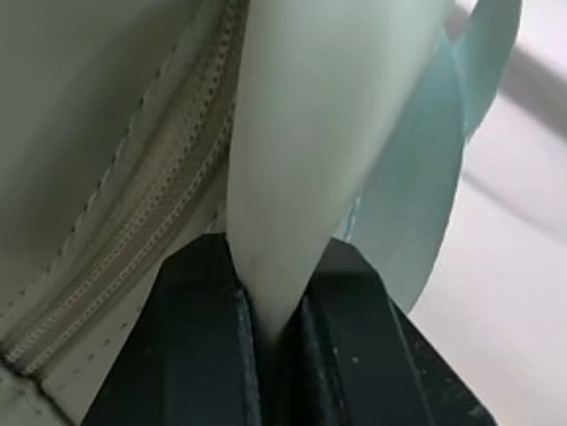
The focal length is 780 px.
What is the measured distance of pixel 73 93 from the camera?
0.275 ft

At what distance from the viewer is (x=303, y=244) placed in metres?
0.073

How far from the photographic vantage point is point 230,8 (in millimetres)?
85

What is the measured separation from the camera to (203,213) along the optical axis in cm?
9.7

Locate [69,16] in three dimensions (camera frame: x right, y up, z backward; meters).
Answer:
(-0.022, 0.021, -0.078)

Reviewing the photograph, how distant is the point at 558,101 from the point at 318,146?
42.8cm

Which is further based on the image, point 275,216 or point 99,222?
point 99,222

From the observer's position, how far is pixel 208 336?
0.219ft

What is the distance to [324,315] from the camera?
0.230 ft

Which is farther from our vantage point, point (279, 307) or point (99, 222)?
point (99, 222)

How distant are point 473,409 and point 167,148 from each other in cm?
4.6

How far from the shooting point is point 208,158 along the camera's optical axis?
9.3 cm

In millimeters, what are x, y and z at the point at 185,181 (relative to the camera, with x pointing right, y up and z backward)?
(-12, 4, -94)

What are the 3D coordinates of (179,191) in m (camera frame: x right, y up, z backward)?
(-0.013, 0.003, -0.095)

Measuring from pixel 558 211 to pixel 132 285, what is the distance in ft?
1.018

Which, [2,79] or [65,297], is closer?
[2,79]

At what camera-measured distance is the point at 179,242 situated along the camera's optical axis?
9.9cm

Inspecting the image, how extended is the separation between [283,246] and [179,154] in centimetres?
2.6

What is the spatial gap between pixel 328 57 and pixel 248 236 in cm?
1.9

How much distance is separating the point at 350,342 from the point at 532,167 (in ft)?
1.148

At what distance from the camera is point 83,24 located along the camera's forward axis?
0.079 metres
